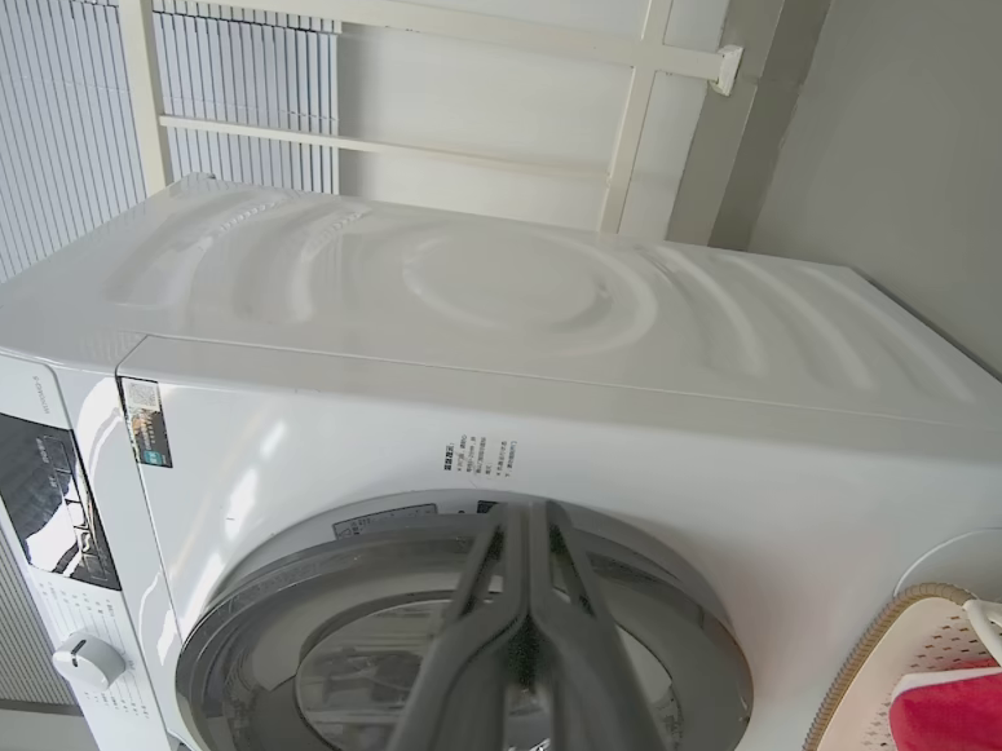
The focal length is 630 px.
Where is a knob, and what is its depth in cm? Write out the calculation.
Position in the image: (91, 665)
Edge pixels: (66, 640), (111, 684)
Span in the image = sqrt((111 - 66)**2 + (684 - 640)**2) = 63 px
Actual span ~ 5.2 cm
Depth = focal length * actual span / span in the image = 630 * 5.2 / 63 = 52.0 cm
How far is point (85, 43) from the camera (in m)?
1.05
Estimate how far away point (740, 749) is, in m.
0.61
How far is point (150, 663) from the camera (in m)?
0.52
